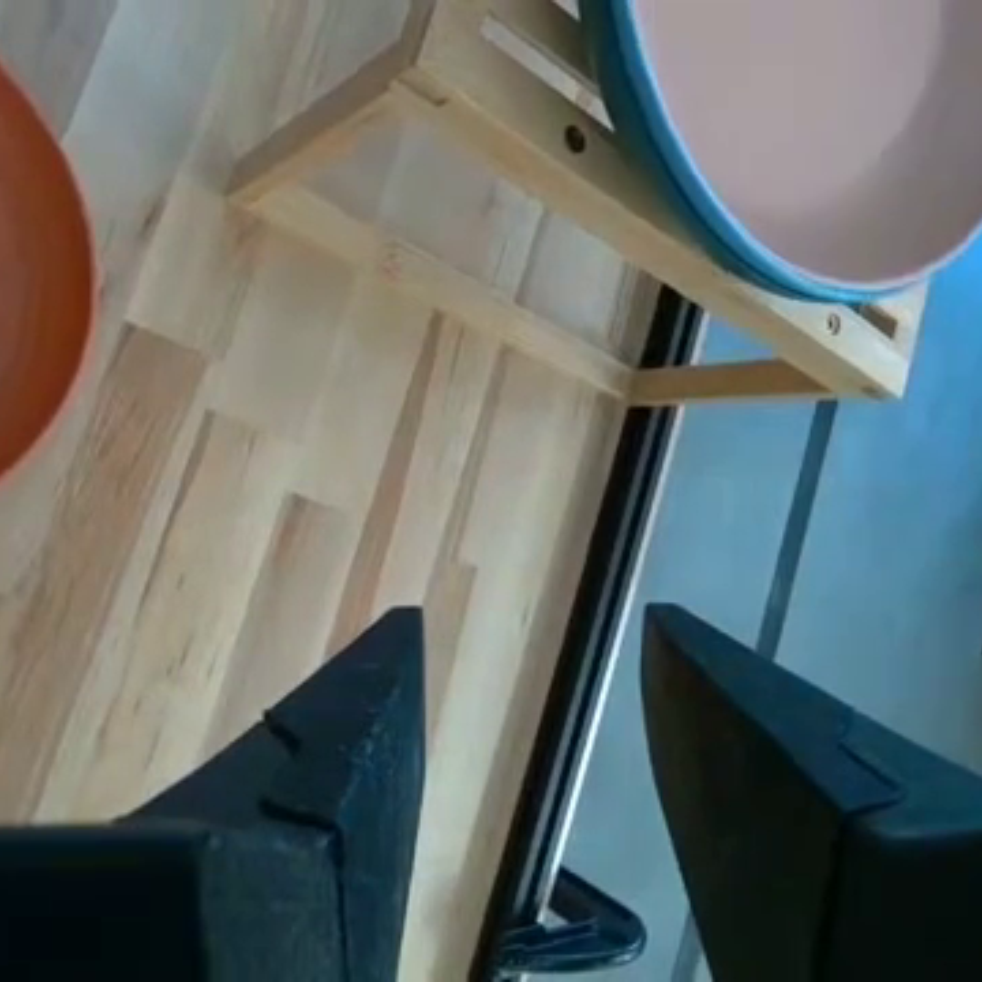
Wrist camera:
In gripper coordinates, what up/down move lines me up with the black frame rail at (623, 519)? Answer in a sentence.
For the arm to point straight at the black frame rail at (623, 519), its up/down shift in the tool frame is 13.5 cm down.

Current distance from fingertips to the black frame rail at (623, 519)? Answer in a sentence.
The black frame rail at (623, 519) lies roughly 40.3 cm from the fingertips.

